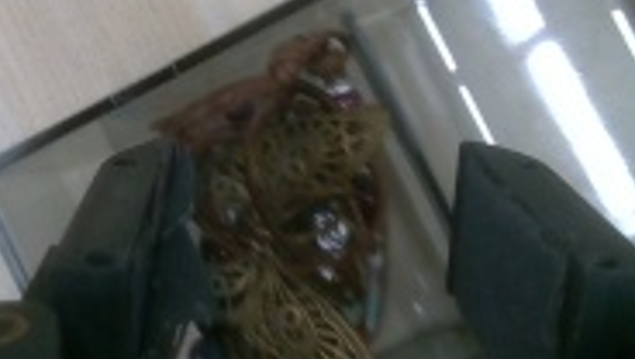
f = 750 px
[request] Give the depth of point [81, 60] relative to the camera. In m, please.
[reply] 0.152 m.
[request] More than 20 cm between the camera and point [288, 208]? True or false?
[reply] False.
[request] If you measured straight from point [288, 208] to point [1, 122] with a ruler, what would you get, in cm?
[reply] 7.4 cm.
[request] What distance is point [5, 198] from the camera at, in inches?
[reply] 6.1 in.
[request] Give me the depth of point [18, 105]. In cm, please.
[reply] 15.3 cm.
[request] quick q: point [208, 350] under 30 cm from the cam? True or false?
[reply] True.
